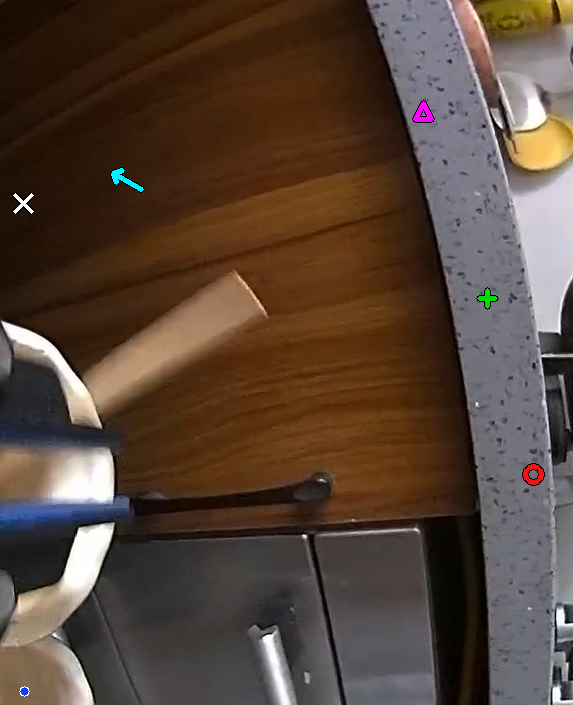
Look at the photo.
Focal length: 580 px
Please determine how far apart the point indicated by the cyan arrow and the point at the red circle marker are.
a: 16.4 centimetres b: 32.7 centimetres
b

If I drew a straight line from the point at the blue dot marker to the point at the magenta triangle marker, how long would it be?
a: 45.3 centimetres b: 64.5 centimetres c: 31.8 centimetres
c

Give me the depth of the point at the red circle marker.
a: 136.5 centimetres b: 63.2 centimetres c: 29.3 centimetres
c

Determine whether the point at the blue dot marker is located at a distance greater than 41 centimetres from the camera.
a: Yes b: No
b

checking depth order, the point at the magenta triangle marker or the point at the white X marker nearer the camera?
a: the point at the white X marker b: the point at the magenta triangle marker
b

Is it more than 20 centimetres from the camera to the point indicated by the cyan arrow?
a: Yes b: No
a

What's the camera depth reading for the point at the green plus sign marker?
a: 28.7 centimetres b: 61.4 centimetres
a

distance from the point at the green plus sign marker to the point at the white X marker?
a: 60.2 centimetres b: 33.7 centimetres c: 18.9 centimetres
b

